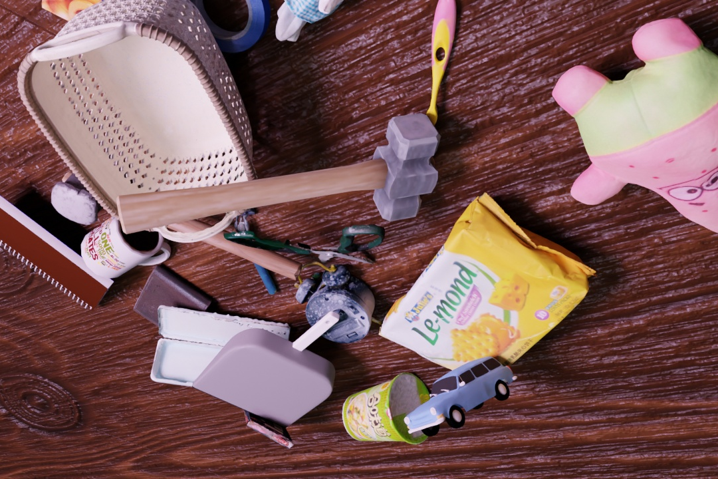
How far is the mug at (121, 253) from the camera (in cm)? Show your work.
Edges: (80, 249), (170, 249)
Physical size ≈ 12.7 cm
Size in pixels = 170 - 80 = 90 px
Focal length ≈ 610 px
Depth = focal length × physical size / size in pixels = 610 × 12.7 / 90 = 86.1 cm
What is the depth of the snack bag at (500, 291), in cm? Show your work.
Edges: (540, 235), (441, 365)
Physical size ≈ 19.4 cm
Size in pixels = √((540 - 441)² + (365 - 235)²) = 163 px
Depth = focal length × physical size / size in pixels = 610 × 19.4 / 163 = 72.6 cm
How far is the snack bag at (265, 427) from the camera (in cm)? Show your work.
Edges: (244, 415), (292, 442)
Physical size ≈ 8.7 cm
Size in pixels = √((292 - 244)² + (442 - 415)²) = 55 px
Depth = focal length × physical size / size in pixels = 610 × 8.7 / 55 = 96.5 cm
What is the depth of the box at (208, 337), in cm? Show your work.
Edges: (157, 318), (289, 337)
Physical size ≈ 19.9 cm
Size in pixels = √((289 - 157)² + (337 - 318)²) = 133 px
Depth = focal length × physical size / size in pixels = 610 × 19.9 / 133 = 91.3 cm
